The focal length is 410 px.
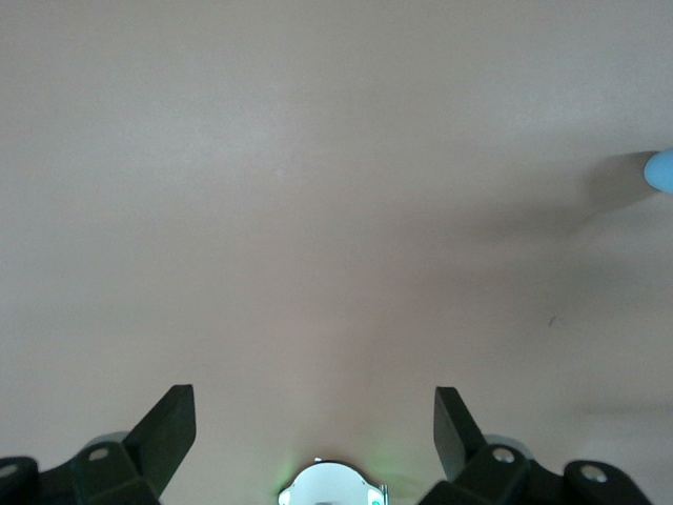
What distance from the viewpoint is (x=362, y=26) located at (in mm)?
576

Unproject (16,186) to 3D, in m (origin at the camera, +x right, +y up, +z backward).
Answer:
(-0.514, 0.112, -0.642)

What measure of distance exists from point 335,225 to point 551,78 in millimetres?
379

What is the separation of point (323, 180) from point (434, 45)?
0.25m

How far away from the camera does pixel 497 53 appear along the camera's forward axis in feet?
1.90

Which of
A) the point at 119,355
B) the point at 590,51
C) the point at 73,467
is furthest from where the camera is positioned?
the point at 119,355

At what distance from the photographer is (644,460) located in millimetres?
703

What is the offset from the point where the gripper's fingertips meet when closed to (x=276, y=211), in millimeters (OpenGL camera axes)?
(-89, 132, -472)

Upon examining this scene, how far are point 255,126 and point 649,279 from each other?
25.97 inches

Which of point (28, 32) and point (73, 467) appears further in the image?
point (28, 32)

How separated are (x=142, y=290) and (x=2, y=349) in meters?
0.28

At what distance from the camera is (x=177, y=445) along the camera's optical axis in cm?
13.8

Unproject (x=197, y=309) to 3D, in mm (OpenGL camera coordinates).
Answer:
(-236, -87, -674)

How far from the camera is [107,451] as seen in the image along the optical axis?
0.371ft

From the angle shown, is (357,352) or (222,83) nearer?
(222,83)

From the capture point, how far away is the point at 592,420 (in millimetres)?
691

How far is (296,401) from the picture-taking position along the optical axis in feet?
2.30

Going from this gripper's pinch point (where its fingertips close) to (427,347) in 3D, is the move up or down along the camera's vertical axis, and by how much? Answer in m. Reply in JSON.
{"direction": "down", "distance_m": 0.088}

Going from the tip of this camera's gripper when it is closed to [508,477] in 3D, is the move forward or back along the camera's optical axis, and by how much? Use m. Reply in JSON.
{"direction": "back", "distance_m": 0.066}

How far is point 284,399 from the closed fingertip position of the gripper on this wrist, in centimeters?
57.4

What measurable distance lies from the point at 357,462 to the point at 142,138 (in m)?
0.65

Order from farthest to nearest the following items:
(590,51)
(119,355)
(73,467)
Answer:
(119,355)
(590,51)
(73,467)

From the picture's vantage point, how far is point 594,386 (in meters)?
0.68

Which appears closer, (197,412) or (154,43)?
(154,43)

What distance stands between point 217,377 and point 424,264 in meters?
0.40

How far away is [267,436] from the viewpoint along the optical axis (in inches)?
28.28

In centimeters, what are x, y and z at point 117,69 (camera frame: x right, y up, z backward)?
(-33.0, 27.8, -60.0)
